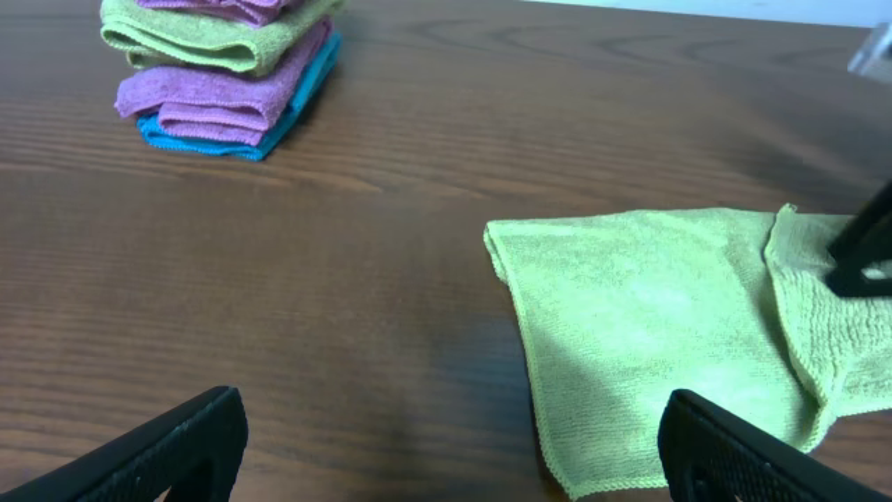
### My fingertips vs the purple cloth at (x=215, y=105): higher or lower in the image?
The fingertips are lower in the image.

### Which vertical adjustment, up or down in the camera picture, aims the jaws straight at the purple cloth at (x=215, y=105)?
The answer is up.

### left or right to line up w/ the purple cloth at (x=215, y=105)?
Left for the purple cloth at (x=215, y=105).

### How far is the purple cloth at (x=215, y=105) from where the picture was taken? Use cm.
Its depth is about 30.1 centimeters.

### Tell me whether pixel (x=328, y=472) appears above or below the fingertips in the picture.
In the picture, pixel (x=328, y=472) is below the fingertips.

